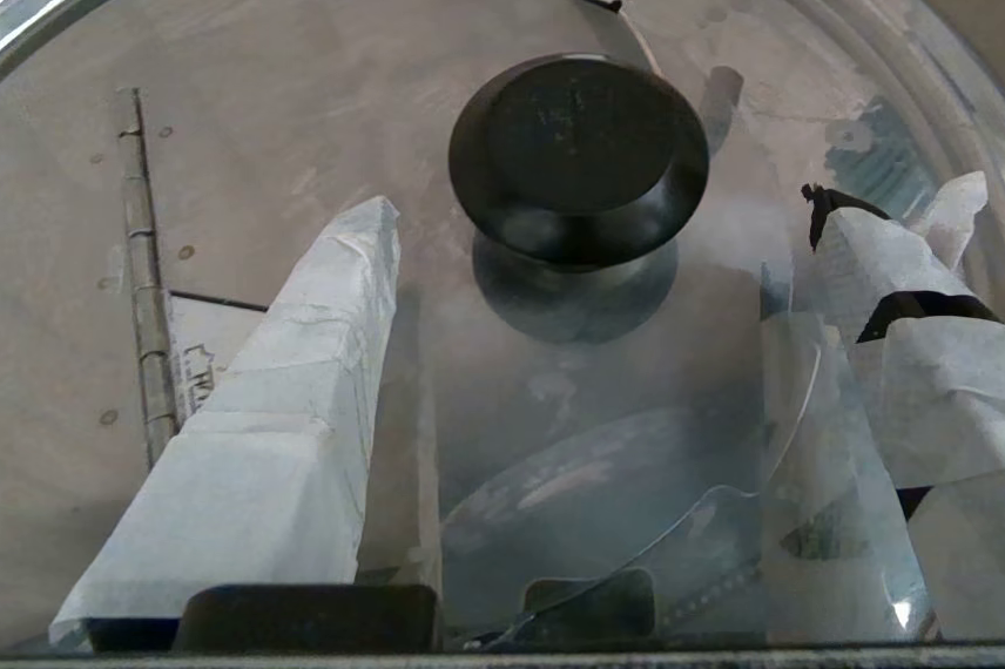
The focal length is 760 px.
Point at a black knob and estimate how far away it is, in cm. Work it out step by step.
Position in the image: (577, 142)
Edges: (458, 118), (697, 203)
Size in pixels = √((697 - 458)² + (203 - 118)²) = 254 px
Physical size ≈ 4.3 cm
Depth = focal length × physical size / size in pixels = 760 × 4.3 / 254 = 12.9 cm
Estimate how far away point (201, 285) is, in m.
0.141
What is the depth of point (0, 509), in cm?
12.3
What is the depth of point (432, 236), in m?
0.143
